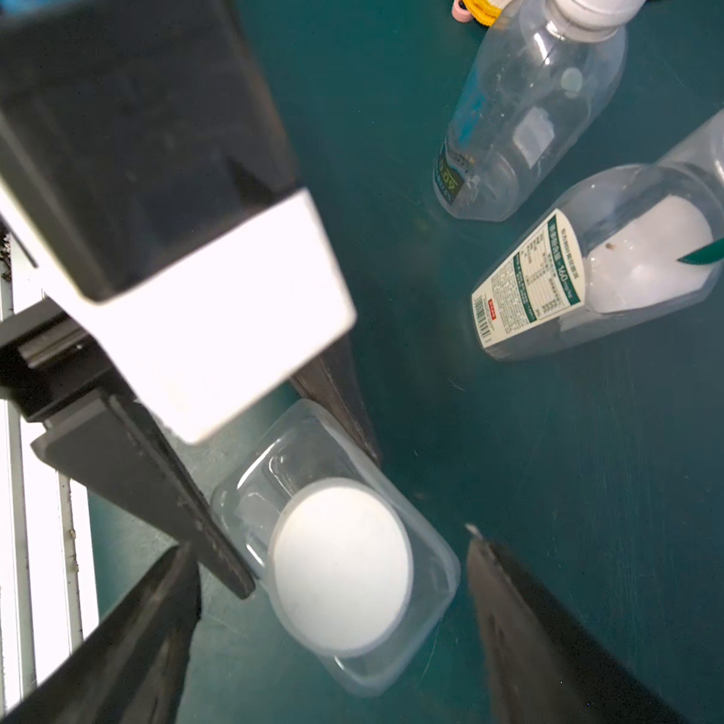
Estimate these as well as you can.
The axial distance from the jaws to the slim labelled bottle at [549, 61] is 16.3 centimetres.
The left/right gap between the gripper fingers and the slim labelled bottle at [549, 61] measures 10.3 centimetres to the right.
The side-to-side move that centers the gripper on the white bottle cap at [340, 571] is 0.3 centimetres to the right.
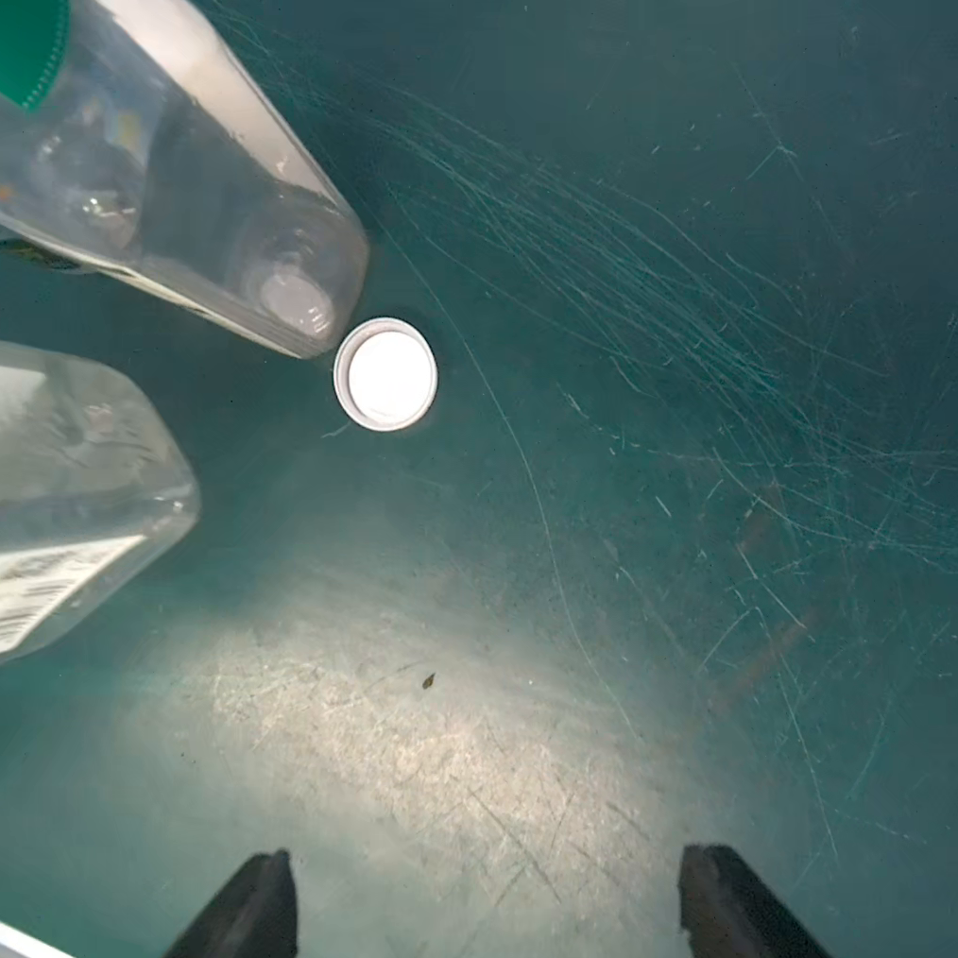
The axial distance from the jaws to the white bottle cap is 20.4 centimetres.
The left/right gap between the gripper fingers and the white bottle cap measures 4.1 centimetres to the left.
